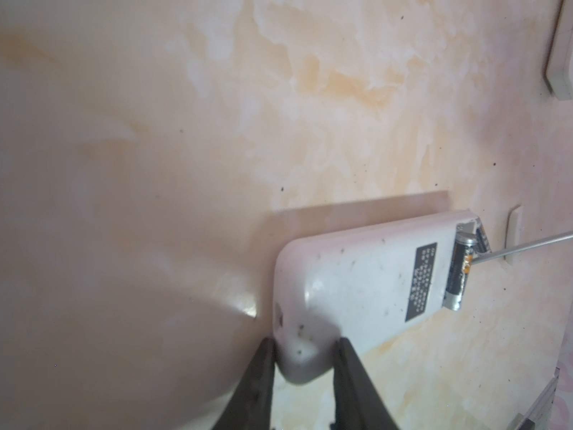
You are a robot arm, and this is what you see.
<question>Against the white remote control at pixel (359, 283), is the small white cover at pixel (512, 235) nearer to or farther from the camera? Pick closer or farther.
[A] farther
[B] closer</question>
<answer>[A]</answer>
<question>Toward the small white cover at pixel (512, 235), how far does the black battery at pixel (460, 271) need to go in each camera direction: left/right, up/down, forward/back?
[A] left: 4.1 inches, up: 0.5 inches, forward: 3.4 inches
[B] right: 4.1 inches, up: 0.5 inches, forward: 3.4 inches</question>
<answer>[B]</answer>
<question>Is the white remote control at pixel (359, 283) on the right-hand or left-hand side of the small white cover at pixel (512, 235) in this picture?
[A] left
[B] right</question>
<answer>[A]</answer>
